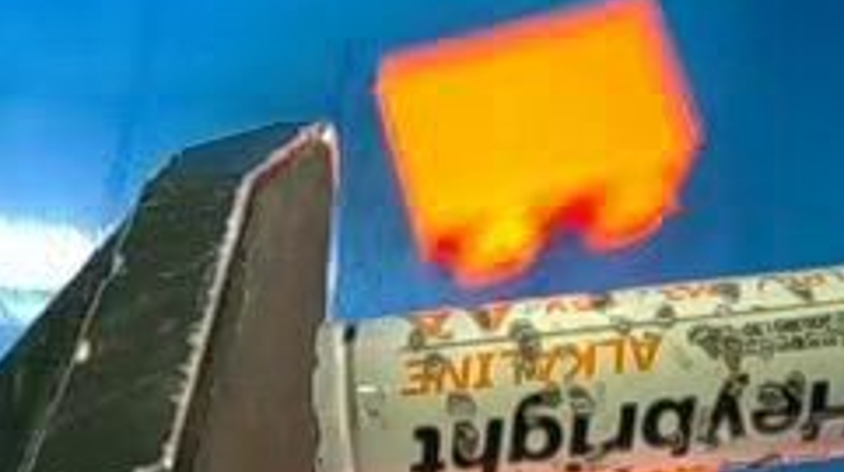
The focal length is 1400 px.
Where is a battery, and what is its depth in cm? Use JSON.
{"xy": [817, 361], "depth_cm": 9.3}
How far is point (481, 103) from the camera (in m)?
0.156
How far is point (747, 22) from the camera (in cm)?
19.4
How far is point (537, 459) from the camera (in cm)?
9.4
